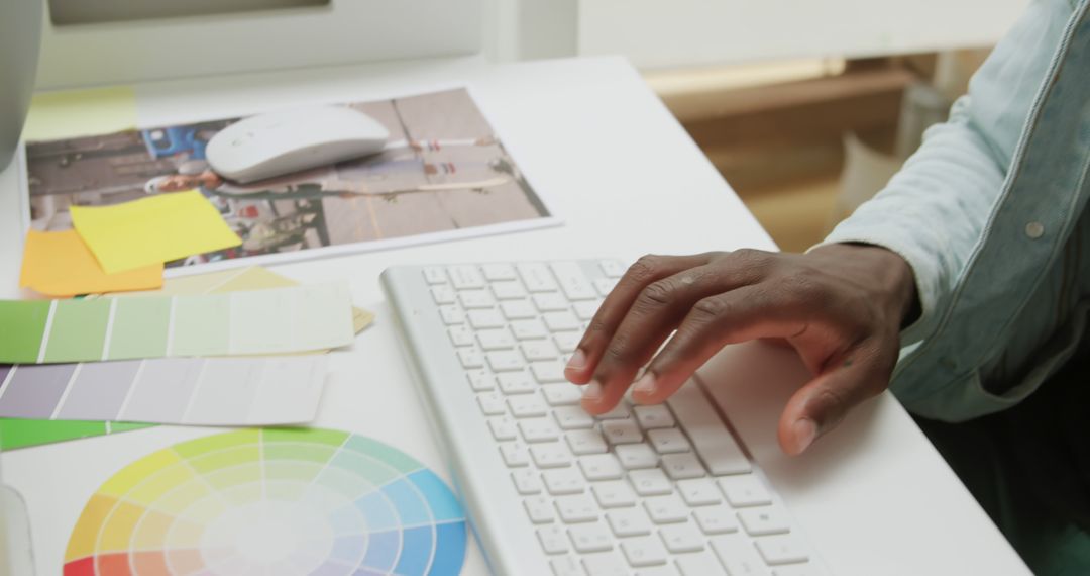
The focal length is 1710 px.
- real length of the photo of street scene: 285 millimeters
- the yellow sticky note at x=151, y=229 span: 81 millimeters
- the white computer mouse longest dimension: 106 millimeters
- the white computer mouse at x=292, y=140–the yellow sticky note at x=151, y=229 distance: 106 millimeters
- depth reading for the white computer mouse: 994 millimeters
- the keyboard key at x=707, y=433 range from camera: 773 millimeters
